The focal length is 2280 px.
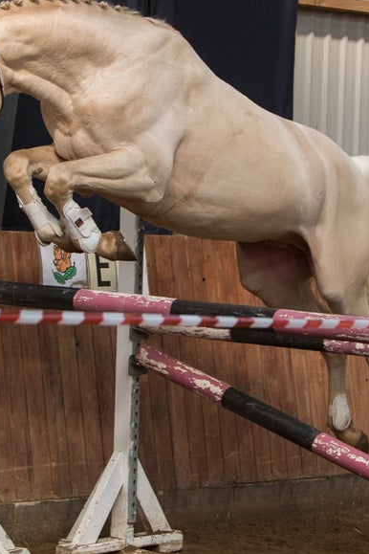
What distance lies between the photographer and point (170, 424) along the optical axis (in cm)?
1263

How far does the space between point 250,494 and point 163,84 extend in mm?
4894

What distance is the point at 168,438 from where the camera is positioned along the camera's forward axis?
12589 mm

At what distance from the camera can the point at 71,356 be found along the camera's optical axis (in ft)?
39.0

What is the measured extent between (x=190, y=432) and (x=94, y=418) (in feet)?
3.10

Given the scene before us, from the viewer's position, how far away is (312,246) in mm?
10051

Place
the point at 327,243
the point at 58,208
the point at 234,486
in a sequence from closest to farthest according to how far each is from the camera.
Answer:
the point at 58,208 < the point at 327,243 < the point at 234,486

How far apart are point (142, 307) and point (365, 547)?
4.31 metres

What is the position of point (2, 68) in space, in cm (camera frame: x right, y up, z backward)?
(-67, 77, -838)

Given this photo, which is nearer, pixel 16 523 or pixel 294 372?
pixel 16 523

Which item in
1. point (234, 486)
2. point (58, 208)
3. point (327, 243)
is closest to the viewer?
point (58, 208)

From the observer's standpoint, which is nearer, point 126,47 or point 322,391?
point 126,47

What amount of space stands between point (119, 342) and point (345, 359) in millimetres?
1205

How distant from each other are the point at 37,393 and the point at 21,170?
311 centimetres

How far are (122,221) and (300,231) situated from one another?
1422 mm

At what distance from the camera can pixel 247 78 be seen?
1770 cm

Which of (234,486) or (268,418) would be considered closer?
(268,418)

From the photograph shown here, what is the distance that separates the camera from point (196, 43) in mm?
17189

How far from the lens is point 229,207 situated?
29.9 feet

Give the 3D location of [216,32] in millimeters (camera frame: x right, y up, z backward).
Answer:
(245, 1868, -17394)

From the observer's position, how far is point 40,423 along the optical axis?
11.6 m

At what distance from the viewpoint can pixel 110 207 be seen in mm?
16691

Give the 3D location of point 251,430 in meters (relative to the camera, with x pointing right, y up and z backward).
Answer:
(0.39, -0.89, -13.27)
